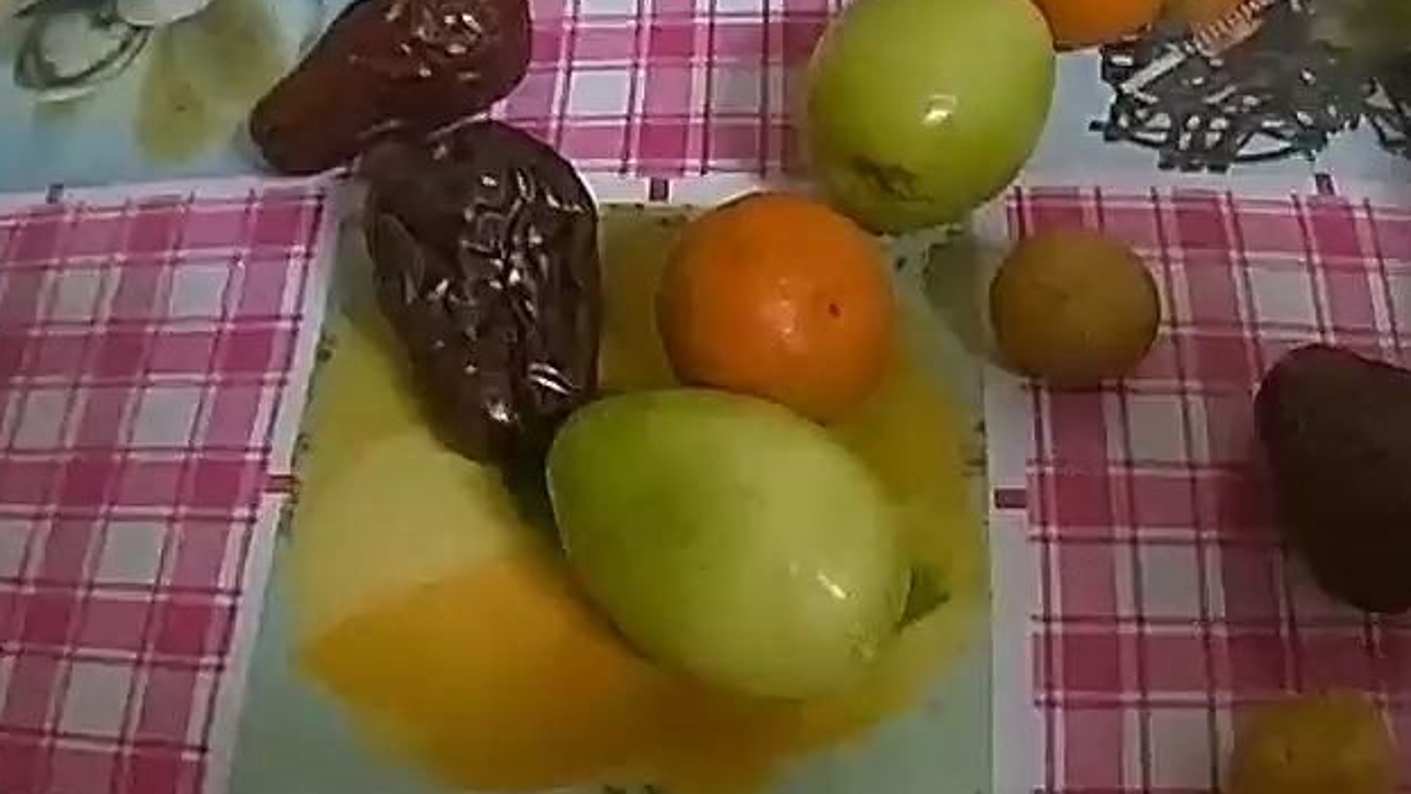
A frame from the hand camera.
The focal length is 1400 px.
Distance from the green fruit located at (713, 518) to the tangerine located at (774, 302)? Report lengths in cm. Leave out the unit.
3.8

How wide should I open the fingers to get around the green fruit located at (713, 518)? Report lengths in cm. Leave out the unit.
3.7

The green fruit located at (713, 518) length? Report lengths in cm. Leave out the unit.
5.3

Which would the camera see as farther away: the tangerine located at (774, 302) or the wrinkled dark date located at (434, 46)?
wrinkled dark date

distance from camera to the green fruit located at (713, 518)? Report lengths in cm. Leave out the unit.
17.5

